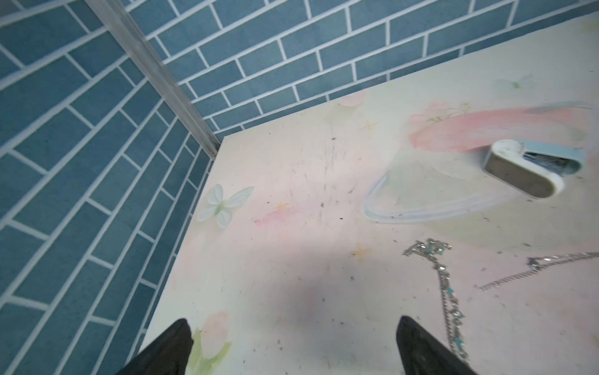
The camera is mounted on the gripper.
please estimate depth for point <322, 319>
Roughly is fine. 8in
dist point <169, 227> to point <518, 36>? Roughly is fine. 28in
Measure how far point <322, 319> and point <148, 66> are from each other. Roughly is fine. 20in
Depth ordering question: point <101, 157> in front of point <148, 66> relative to the camera? yes
